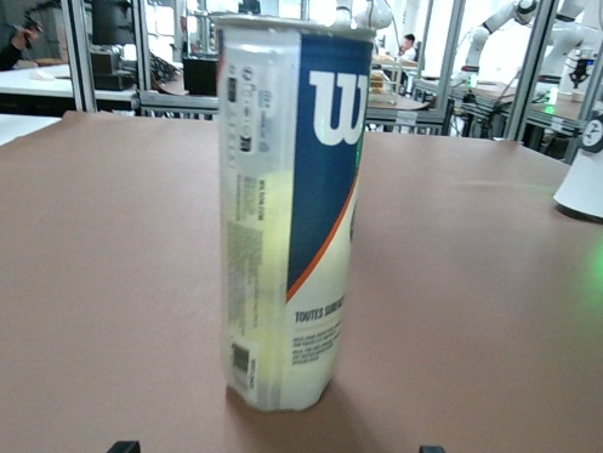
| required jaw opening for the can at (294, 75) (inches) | 2.7 |
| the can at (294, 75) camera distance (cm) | 19.8 |
